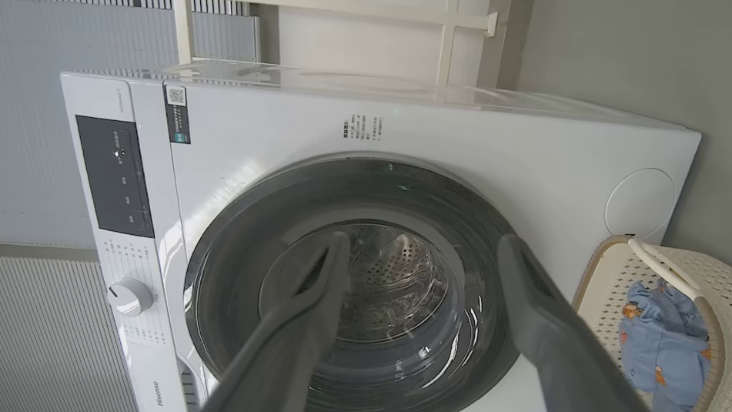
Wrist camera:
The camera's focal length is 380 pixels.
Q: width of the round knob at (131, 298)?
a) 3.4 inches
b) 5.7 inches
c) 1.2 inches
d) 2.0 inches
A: d) 2.0 inches
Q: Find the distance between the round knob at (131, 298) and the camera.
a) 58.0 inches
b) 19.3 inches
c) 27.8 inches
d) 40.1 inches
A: b) 19.3 inches
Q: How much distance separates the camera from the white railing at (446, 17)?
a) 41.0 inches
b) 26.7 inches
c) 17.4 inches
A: a) 41.0 inches
